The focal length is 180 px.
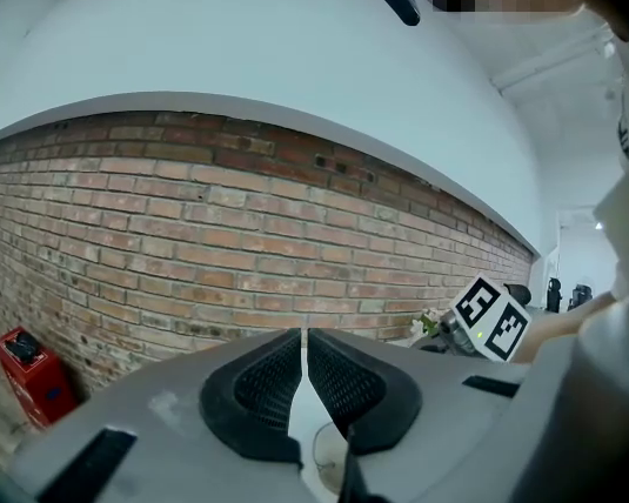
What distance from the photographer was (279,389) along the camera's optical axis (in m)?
0.083

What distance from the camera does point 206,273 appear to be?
454 millimetres

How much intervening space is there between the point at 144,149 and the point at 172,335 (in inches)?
23.21

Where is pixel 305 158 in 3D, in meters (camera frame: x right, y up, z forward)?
(-0.026, 0.293, 0.513)

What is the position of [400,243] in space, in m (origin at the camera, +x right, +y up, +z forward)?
(0.334, 0.028, 0.661)

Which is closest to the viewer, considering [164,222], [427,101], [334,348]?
[334,348]

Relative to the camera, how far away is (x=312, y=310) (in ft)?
1.858

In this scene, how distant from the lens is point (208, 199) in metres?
0.438

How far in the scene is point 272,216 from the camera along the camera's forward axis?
1.642ft

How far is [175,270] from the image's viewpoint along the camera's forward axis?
0.424 meters

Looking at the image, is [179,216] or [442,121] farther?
[442,121]

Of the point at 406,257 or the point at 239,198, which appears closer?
the point at 239,198

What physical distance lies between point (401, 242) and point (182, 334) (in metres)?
0.830

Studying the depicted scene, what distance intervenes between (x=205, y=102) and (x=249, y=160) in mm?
202

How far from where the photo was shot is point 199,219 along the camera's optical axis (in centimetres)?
43.5

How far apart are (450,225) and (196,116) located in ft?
3.715

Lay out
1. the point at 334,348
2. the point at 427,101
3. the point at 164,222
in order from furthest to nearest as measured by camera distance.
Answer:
the point at 427,101, the point at 164,222, the point at 334,348

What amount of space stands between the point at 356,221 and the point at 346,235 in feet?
0.206

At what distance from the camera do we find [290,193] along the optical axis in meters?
0.512

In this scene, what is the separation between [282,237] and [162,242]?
1.169ft

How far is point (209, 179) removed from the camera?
0.432 metres

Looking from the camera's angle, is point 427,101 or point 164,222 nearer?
point 164,222

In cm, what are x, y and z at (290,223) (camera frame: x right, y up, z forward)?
(-7.0, 8.3, 52.0)
